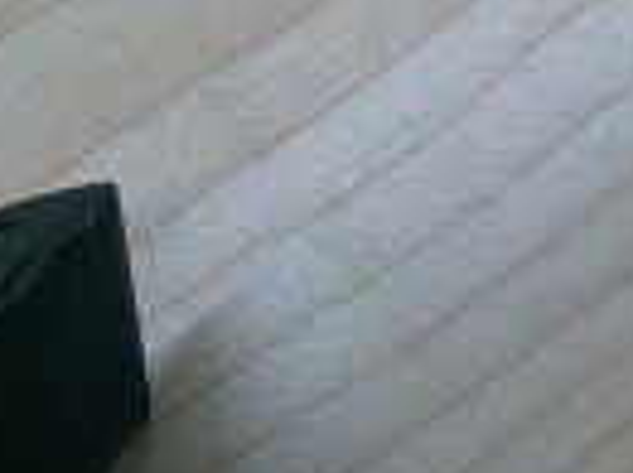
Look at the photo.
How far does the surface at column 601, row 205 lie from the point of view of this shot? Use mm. 119
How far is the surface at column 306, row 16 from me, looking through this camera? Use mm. 136
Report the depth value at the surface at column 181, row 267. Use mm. 126
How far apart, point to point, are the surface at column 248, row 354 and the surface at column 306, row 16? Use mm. 44
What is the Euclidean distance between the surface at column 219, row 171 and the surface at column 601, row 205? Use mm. 45
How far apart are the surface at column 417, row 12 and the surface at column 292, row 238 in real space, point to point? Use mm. 33
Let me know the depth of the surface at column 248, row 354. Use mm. 120
